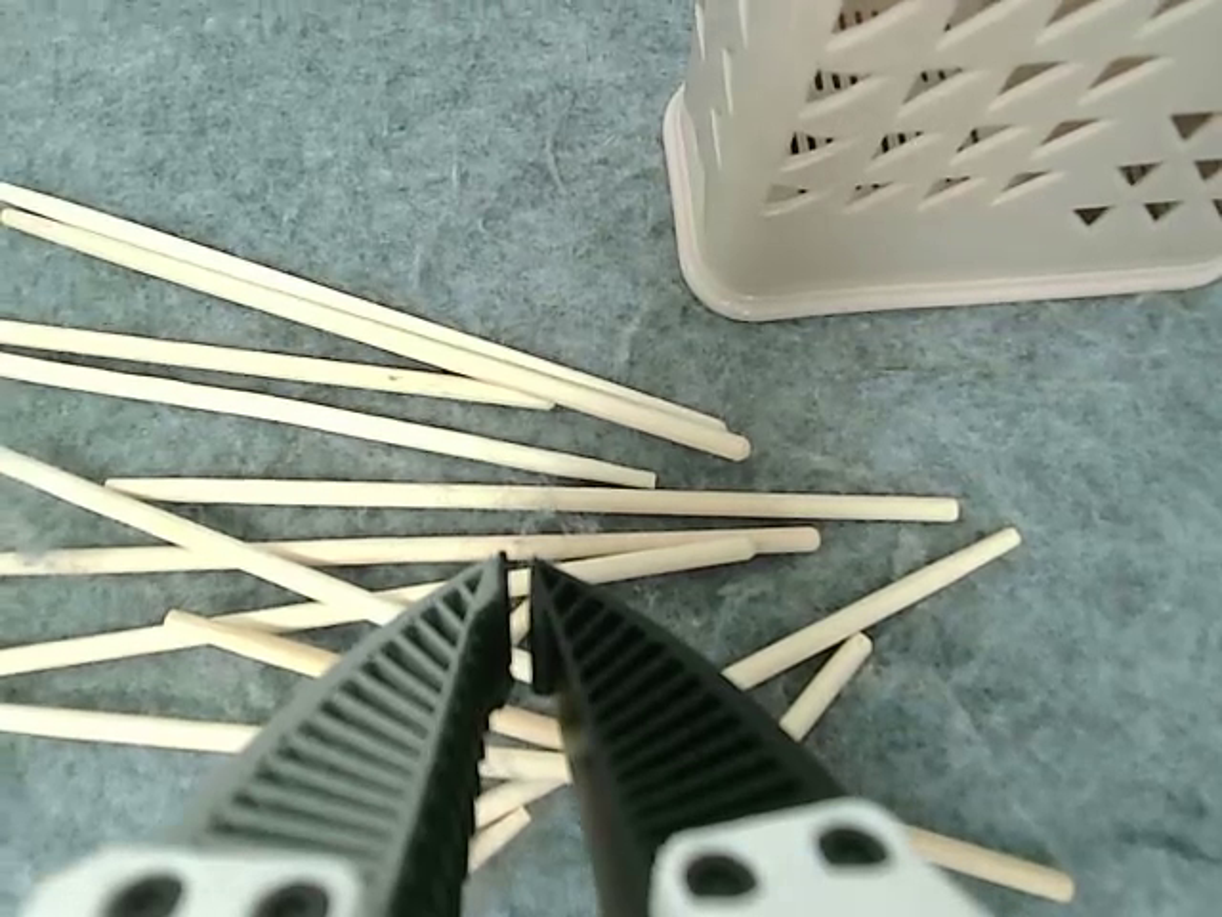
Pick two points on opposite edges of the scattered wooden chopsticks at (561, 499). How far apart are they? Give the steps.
Physical size: about 19.6 cm
Opposite edges: (111, 487), (959, 510)
Size in the image = sqrt((959 - 111)^2 + (510 - 487)^2) = 848 px
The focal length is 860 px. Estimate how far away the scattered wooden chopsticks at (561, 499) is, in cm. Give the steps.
Distance = focal length * physical size / size in the image = 860 * 19.6 / 848 = 19.9 cm
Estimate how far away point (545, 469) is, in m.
0.202
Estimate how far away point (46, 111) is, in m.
0.234
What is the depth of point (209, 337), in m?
0.213
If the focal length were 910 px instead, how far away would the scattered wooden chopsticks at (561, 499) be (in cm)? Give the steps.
Distance = focal length * physical size / size in the image = 910 * 19.6 / 848 = 21.0 cm
